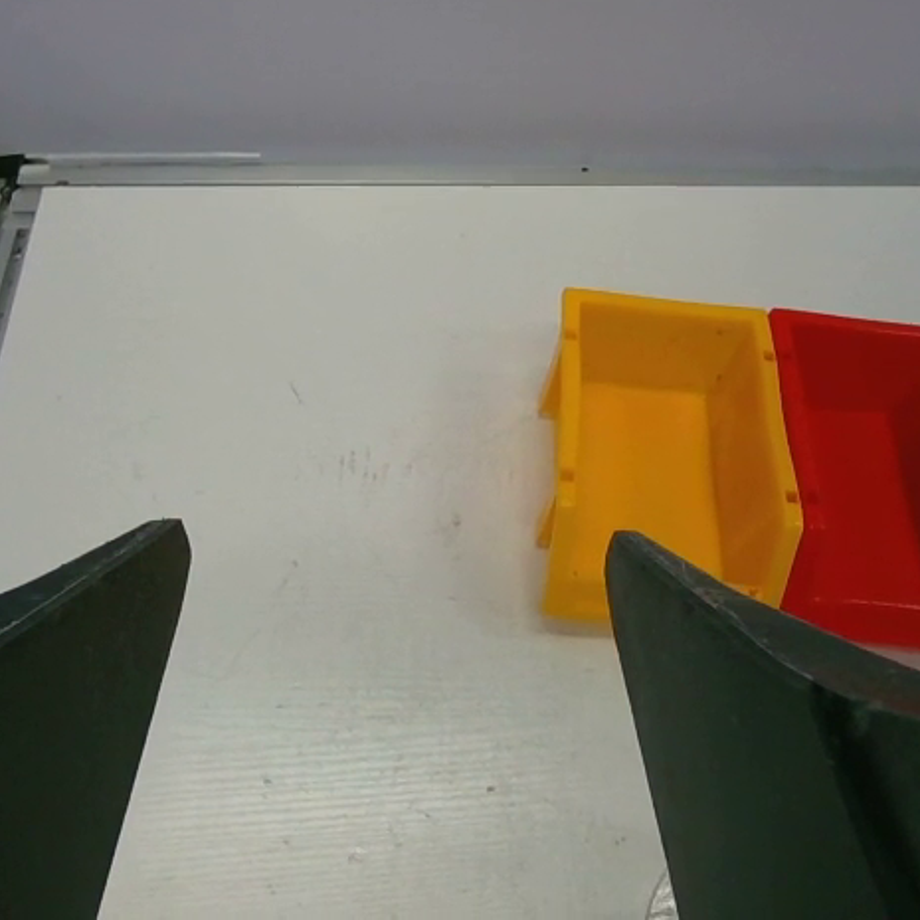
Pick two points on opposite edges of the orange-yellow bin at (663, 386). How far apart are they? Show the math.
True size ≈ 12.1 cm
Edge pixels: (556, 454), (788, 454)
Size in pixels = 788 - 556 = 232 px
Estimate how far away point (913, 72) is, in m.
0.57
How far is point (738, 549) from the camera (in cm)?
42.4
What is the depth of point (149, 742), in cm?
39.0
